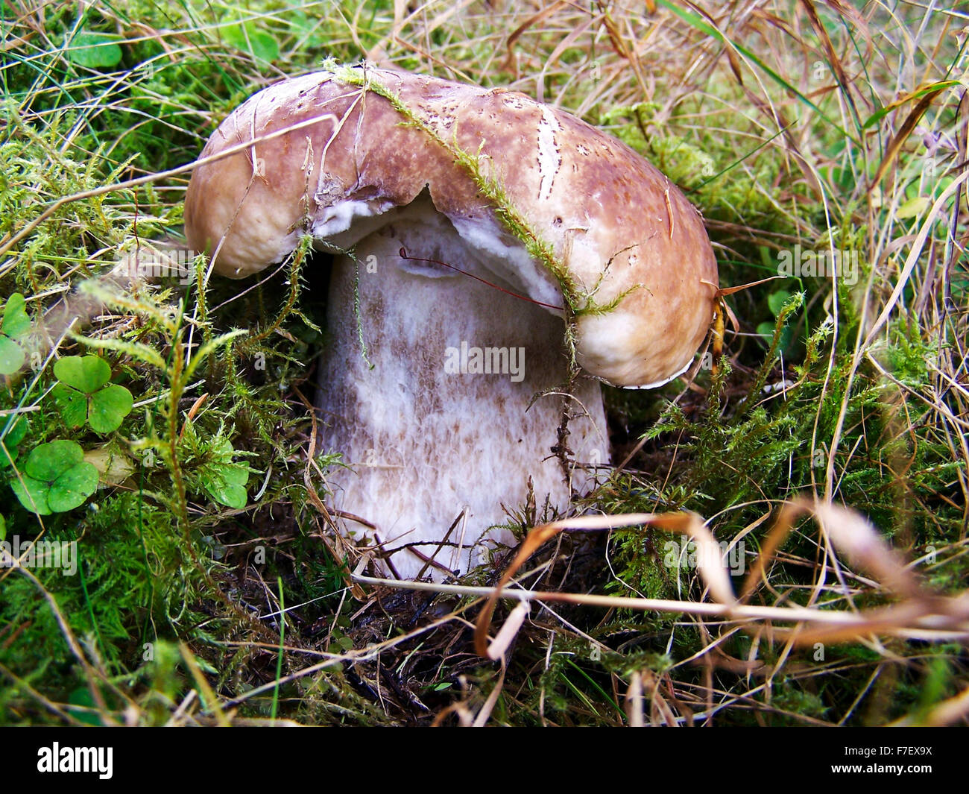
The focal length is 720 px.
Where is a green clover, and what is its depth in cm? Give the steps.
Location: (55, 478)
Edges: (16, 496), (89, 464)
Size in pixels = √((89 − 16)² + (496 − 464)²) = 80 px
Real size ≈ 1.8 cm
Distance from the camera = focal length × real size ÷ size in pixels = 720 × 1.8 ÷ 80 = 16.2 cm
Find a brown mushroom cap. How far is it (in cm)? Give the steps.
Location: (484, 200)
Edges: (220, 130), (716, 273)
Size in pixels = √((716 − 220)² + (273 − 130)²) = 516 px
Real size ≈ 12.4 cm
Distance from the camera = focal length × real size ÷ size in pixels = 720 × 12.4 ÷ 516 = 17.3 cm
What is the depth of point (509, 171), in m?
0.163
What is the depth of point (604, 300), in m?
0.165
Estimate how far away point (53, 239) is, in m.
0.197
